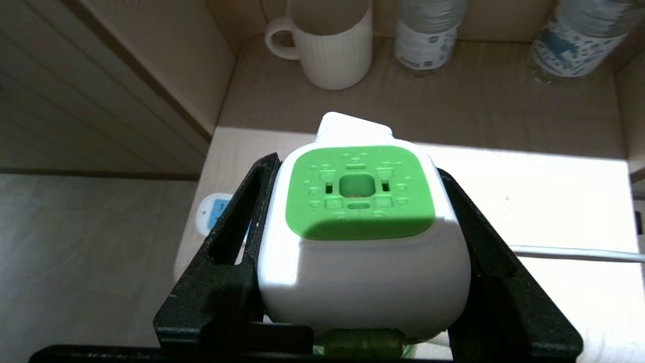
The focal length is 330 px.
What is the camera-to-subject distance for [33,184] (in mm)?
1397

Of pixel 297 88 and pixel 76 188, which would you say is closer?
pixel 297 88

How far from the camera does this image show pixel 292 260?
68mm

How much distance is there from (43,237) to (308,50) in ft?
4.924

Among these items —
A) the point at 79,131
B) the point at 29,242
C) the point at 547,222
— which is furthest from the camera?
the point at 29,242

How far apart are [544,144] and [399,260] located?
0.367m

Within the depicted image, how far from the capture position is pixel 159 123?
84.2 centimetres

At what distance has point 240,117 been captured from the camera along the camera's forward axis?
1.431 feet

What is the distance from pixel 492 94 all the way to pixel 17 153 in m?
1.521

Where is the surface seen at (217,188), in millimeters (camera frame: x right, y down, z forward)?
(-130, 7, 397)

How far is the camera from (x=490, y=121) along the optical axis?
372 mm

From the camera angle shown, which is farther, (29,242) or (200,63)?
(29,242)

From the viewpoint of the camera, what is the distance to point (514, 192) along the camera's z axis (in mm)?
337

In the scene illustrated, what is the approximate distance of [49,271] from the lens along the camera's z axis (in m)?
1.242

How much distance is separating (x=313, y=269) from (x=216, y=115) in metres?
0.405

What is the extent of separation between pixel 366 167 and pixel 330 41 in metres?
0.299

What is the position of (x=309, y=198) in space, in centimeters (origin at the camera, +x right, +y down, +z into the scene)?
(-0.3, 0.4, 7.6)

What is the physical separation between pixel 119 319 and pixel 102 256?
24.8cm

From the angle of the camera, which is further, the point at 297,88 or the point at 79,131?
the point at 79,131

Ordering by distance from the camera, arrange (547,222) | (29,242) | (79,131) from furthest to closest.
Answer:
(29,242), (79,131), (547,222)

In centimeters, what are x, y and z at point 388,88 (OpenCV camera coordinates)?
(8.2, -12.0, 41.3)

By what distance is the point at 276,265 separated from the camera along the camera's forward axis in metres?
0.068

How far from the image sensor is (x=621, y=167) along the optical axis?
1.070ft
